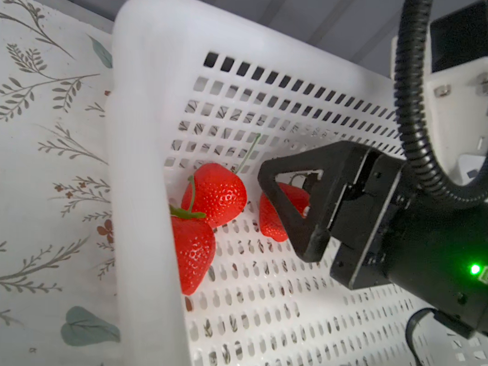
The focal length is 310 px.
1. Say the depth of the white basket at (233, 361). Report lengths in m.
0.192 metres
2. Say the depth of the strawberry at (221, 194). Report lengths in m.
0.183 metres
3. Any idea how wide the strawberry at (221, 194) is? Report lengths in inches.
1.5 inches
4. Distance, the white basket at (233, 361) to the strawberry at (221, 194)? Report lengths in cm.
9.8 centimetres
